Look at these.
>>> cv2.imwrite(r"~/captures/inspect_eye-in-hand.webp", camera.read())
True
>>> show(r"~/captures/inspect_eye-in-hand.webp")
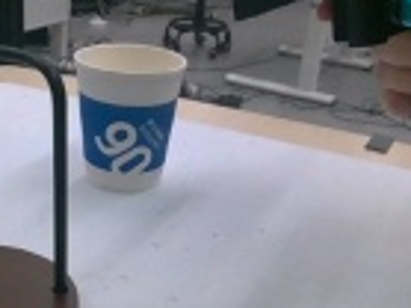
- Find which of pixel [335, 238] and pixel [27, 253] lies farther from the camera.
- Pixel [335, 238]
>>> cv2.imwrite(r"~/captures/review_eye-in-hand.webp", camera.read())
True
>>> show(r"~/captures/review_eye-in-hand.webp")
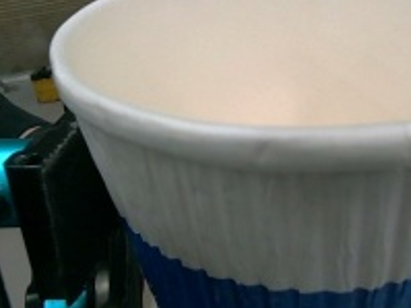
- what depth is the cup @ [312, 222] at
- 5.3 centimetres
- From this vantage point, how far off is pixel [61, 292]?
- 8.5 centimetres
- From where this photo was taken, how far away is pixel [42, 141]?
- 8.6 centimetres
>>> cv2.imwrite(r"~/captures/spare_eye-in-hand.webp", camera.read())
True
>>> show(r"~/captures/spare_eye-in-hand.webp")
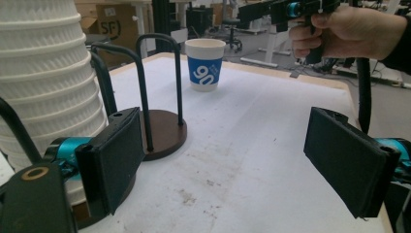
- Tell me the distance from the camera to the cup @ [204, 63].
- 39.5 centimetres
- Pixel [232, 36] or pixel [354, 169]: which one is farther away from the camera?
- Pixel [232, 36]
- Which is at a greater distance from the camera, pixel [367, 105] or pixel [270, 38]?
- Pixel [270, 38]
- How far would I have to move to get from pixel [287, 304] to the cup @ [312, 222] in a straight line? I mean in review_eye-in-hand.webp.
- 1.7 centimetres
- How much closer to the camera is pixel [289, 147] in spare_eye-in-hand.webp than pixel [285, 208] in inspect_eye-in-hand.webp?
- 18.4 centimetres
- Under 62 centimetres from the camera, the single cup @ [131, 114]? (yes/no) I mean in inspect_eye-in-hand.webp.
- Yes
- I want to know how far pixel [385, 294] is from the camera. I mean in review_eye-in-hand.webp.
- 6.1 centimetres
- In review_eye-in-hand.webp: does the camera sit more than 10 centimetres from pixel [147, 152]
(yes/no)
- No
